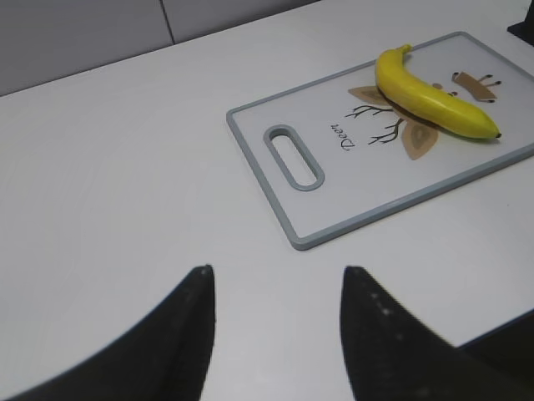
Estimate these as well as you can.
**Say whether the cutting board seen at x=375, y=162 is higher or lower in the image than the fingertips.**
Higher.

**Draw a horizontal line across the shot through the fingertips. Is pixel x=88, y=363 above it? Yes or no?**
No.

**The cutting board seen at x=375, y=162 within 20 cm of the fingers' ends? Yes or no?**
No.

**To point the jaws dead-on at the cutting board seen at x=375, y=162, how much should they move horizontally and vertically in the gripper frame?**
11.0 cm to the right, then 5.7 cm down.

